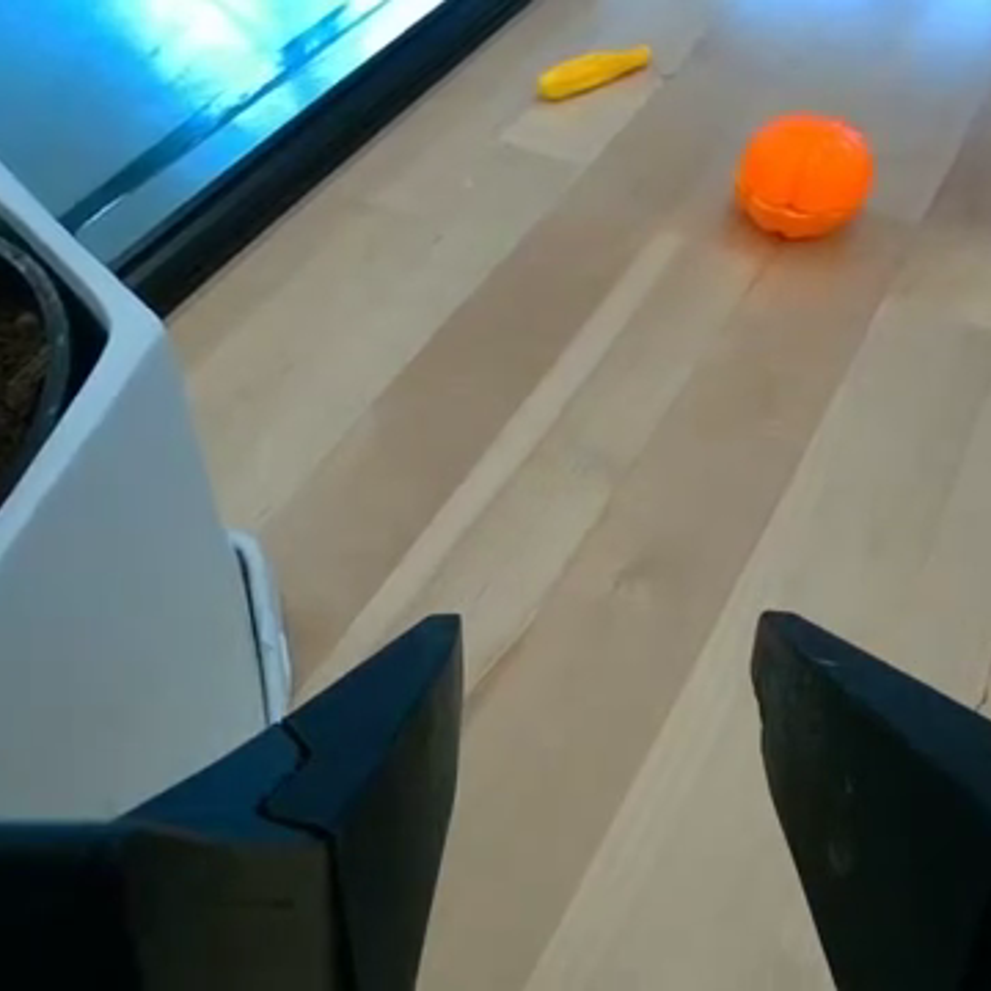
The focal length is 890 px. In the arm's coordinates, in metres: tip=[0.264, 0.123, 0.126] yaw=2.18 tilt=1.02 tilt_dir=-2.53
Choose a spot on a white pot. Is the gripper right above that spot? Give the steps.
White pot: pixel (64, 686)
Where the gripper would land: (572, 929)
Error right in the image ≈ -0.084 m
Error up in the image ≈ 0.012 m
Image right, in the arm's axes = (cos(yaw), sin(yaw)) = (cos(2.18), sin(2.18)) = (-0.572, 0.820)
Image up, in the arm's axes = (-sin(yaw), cos(yaw)) = (-0.820, -0.572)
Move = error right · image right + error up · image up = -0.084 · (-0.572, 0.820) + 0.012 · (-0.820, -0.572) = (0.038, -0.076) m
New position = tip + move = (0.264, 0.123) + (0.038, -0.076) = (0.302, 0.047) m
Length of the move = √(0.038² + (-0.076)²) = 0.085 m
Lined up (within 0.02 m)? 0.085 ≥ 0.02, so no
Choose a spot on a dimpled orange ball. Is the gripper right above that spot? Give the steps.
Dimpled orange ball: pixel (805, 177)
Where the gripper would land: (572, 929)
Error right in the image ≈ 0.099 m
Error up in the image ≈ 0.261 m
Image right, in the arm's axes = (cos(yaw), sin(yaw)) = (cos(2.18), sin(2.18)) = (-0.572, 0.820)
Image up, in the arm's axes = (-sin(yaw), cos(yaw)) = (-0.820, -0.572)
Move = error right · image right + error up · image up = 0.099 · (-0.572, 0.820) + 0.261 · (-0.820, -0.572) = (-0.271, -0.068) m
New position = tip + move = (0.264, 0.123) + (-0.271, -0.068) = (-0.007, 0.055) m
Length of the move = √((-0.271)² + (-0.068)²) = 0.279 m
Lined up (within 0.02 m)? 0.279 ≥ 0.02, so no
